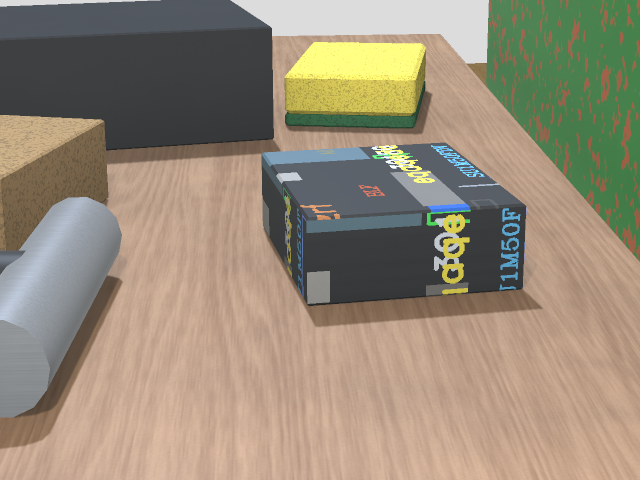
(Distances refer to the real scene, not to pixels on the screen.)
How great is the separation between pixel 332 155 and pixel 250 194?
0.07 meters

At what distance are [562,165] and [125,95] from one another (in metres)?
0.25

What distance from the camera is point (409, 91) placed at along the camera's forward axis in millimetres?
630

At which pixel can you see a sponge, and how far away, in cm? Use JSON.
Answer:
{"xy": [356, 85], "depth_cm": 63.3}

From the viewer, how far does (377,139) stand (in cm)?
61.6

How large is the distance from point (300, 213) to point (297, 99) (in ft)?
0.79

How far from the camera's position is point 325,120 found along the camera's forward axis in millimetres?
640

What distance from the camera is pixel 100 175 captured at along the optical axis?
0.51 metres

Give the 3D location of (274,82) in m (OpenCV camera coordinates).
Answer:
(-0.026, -0.090, 0.751)

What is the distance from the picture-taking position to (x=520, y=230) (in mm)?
412

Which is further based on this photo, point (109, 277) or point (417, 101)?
point (417, 101)

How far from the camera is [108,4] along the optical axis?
67.5 centimetres

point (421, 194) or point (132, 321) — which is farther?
point (421, 194)

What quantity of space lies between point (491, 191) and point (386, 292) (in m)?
0.05

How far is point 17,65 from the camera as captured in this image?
1.891 feet

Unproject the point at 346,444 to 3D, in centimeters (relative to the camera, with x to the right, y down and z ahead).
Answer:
(0.6, 4.9, 31.6)

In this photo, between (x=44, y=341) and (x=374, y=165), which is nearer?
(x=44, y=341)

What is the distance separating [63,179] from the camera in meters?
0.48
